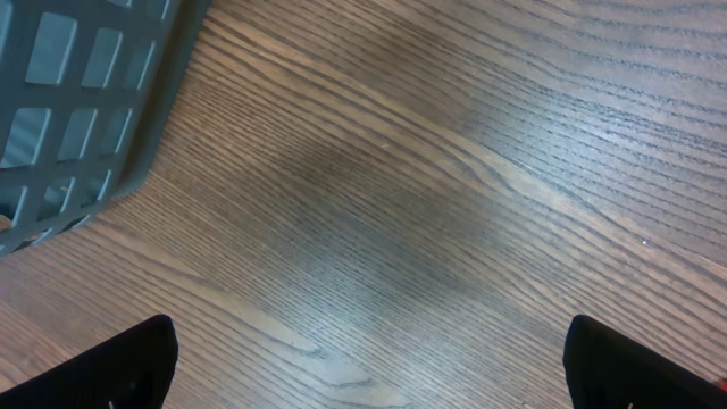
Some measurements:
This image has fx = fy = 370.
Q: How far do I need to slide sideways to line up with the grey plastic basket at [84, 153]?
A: 13.4 centimetres to the left
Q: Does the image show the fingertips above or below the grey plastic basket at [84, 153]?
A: below
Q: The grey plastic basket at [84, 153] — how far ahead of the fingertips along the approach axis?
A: 9.7 centimetres
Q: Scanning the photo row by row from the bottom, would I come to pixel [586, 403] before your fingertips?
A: yes
